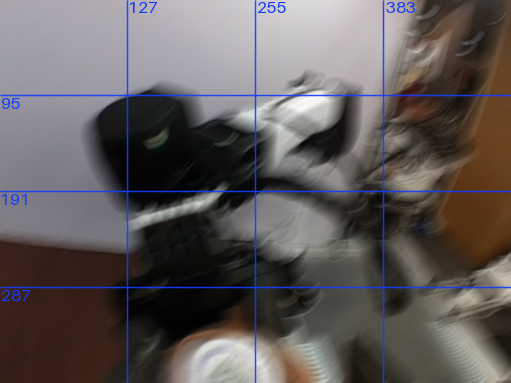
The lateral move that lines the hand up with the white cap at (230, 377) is 0.7 centimeters to the left.
